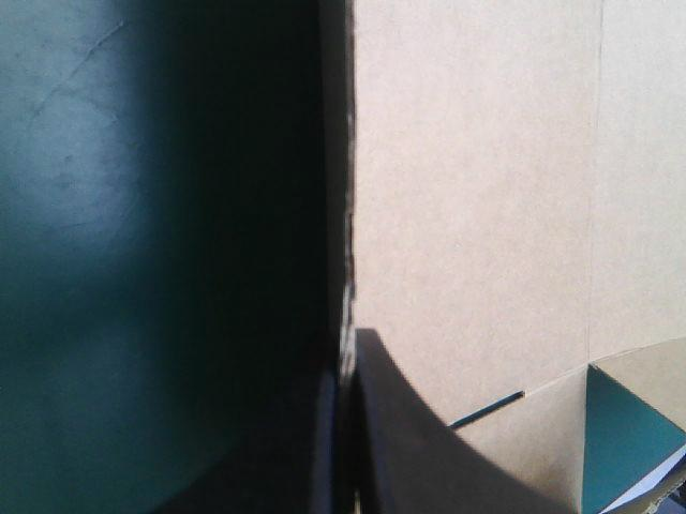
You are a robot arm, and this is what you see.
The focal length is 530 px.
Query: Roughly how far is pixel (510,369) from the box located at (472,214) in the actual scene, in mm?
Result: 89 mm.
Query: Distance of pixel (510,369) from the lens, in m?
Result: 0.276 m.
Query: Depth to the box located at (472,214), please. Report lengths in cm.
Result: 24.7 cm.
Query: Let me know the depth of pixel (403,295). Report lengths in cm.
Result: 23.0 cm.
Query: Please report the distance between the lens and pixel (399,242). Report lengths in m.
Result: 0.226 m.
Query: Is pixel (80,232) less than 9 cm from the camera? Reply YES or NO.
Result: NO.
